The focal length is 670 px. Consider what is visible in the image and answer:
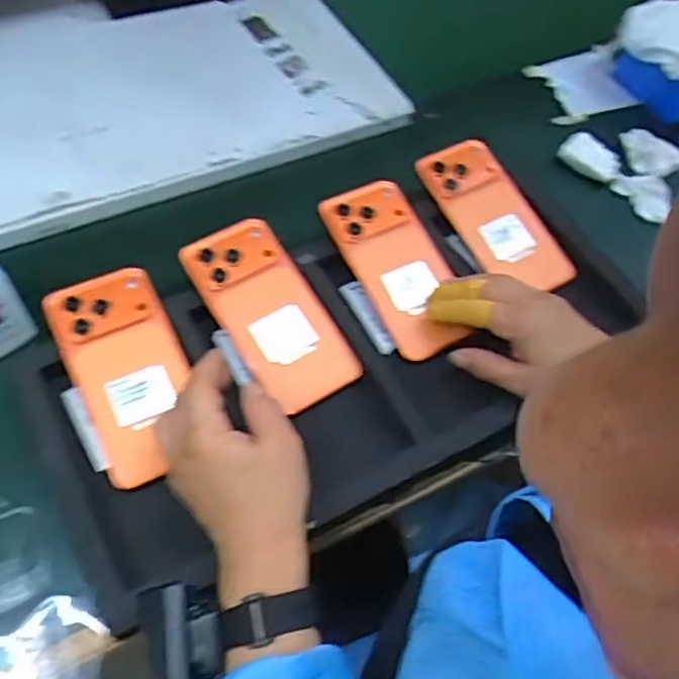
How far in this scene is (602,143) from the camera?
71.8cm

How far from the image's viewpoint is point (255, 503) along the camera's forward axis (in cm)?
40.3

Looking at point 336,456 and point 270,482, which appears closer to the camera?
point 270,482

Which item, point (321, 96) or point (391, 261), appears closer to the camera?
point (391, 261)

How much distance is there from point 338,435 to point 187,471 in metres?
0.13

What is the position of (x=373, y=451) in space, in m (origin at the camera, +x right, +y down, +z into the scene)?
(0.025, 0.082, 0.493)

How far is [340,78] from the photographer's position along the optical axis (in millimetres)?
718

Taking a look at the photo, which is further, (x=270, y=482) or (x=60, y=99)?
(x=60, y=99)

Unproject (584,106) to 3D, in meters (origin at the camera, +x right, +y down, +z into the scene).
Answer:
(0.279, -0.265, 0.768)

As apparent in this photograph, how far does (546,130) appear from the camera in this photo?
729 mm

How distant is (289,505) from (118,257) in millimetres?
317

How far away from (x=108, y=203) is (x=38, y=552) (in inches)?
12.25

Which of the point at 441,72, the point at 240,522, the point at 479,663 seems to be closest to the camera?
the point at 479,663

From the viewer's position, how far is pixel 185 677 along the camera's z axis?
14.30 inches

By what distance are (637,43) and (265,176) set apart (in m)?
0.42

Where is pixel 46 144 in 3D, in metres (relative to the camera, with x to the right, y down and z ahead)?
(-0.284, -0.189, 0.656)

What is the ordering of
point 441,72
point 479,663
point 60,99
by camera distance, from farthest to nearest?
point 441,72, point 60,99, point 479,663

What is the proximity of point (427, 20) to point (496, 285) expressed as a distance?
104.1 centimetres

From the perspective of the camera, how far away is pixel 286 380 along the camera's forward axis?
52.5 centimetres

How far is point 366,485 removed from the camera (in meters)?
0.47

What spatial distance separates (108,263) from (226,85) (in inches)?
9.54

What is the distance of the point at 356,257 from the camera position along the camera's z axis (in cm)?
58.2

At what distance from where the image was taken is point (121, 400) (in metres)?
0.49
